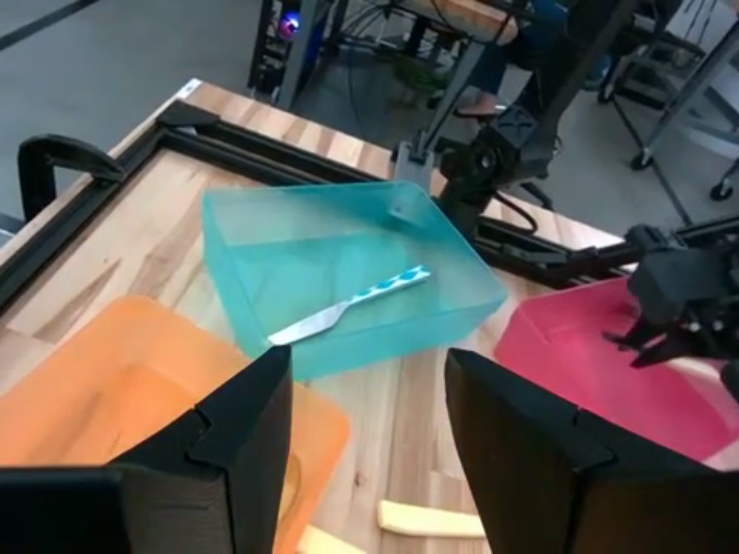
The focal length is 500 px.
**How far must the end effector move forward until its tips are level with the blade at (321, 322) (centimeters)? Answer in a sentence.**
In the gripper's forward direction, the gap from the tips to the blade at (321, 322) measures 33.0 centimeters.

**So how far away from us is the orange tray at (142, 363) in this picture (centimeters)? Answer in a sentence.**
The orange tray at (142, 363) is at a depth of 38.6 centimeters.

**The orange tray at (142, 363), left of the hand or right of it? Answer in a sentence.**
Horizontally, the orange tray at (142, 363) is offset from the gripper to the left.

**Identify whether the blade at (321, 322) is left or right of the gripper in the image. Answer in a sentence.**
The side of the gripper that the blade at (321, 322) is on is the left.

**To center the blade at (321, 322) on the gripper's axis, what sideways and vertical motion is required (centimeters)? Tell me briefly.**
Move 1.4 centimeters to the left and 14.0 centimeters down.

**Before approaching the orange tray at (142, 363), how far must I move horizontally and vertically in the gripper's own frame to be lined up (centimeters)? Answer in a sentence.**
It's 15.2 centimeters to the left and 13.7 centimeters down in the gripper's frame.

